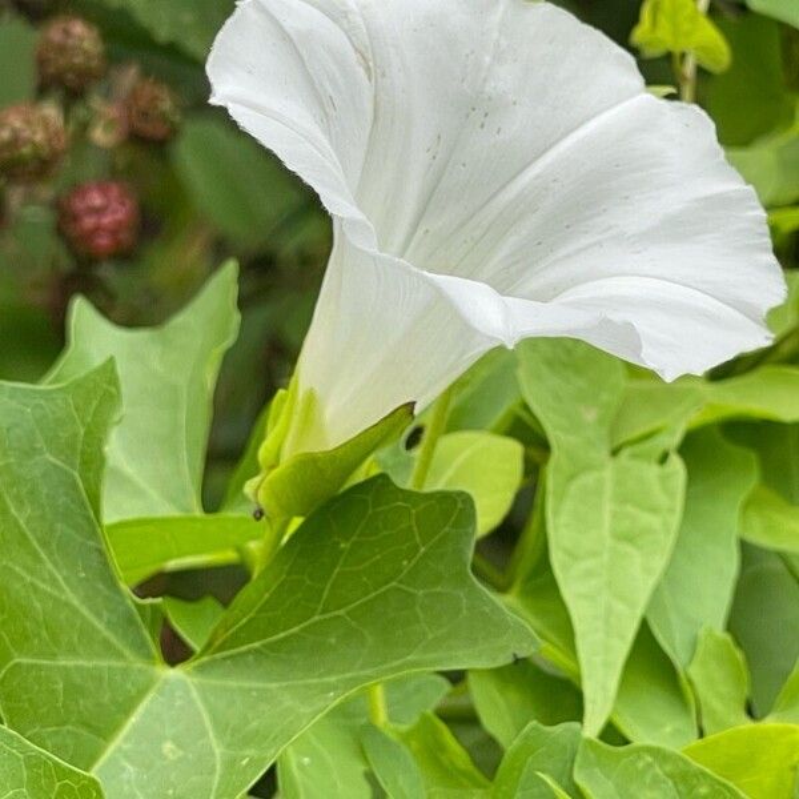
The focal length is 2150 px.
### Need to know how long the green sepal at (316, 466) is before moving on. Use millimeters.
approximately 20 millimeters

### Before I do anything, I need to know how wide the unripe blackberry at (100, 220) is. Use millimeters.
approximately 13 millimeters

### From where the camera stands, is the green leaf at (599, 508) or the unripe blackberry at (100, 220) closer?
the green leaf

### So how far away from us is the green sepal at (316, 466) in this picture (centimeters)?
approximately 24.0 centimeters

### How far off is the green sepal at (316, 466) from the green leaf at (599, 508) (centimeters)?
approximately 4.0 centimeters

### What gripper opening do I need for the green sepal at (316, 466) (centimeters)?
approximately 1.2 centimeters

